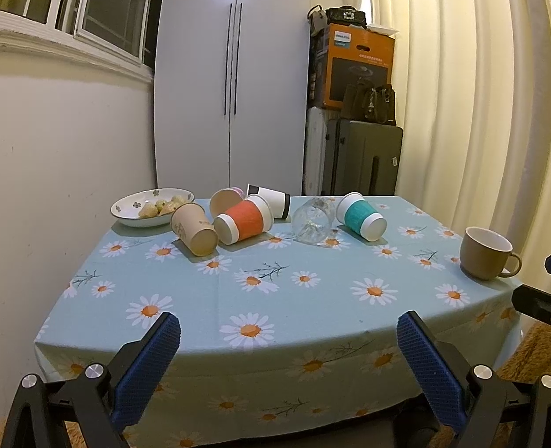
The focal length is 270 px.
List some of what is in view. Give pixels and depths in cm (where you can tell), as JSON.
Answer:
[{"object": "orange-sleeved cup", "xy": [244, 224], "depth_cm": 47.0}, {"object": "black band", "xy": [286, 208]}, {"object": "tan paper cup", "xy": [195, 229], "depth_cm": 42.5}, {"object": "light blue daisy tablecloth", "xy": [289, 297], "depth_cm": 35.1}, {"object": "clear glass", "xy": [311, 220]}, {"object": "brown mug", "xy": [486, 252], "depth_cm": 34.9}]

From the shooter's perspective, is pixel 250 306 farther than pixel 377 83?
No

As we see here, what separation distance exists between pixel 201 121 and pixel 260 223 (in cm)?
141.2

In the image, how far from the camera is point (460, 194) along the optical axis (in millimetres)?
1014

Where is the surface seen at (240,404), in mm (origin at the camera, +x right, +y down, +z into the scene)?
(-50, 237, 300)

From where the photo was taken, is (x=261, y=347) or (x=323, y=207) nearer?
(x=261, y=347)

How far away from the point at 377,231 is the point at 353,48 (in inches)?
53.89

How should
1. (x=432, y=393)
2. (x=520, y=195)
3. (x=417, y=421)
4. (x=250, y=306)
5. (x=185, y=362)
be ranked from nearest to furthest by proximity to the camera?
(x=432, y=393) < (x=185, y=362) < (x=250, y=306) < (x=417, y=421) < (x=520, y=195)

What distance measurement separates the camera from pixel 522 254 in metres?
0.693

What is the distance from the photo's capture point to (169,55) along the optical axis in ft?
4.677

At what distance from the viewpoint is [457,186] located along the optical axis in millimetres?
1057

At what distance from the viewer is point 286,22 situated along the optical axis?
4.773 ft

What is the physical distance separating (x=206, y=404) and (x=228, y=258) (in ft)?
0.761

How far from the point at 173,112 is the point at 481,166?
1.747m

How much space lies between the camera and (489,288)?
13.73 inches

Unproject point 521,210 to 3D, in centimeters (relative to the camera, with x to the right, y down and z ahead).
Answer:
(86.0, -6.5, 66.0)

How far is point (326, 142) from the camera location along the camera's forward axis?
156.8 cm

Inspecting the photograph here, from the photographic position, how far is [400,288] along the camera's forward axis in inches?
14.49
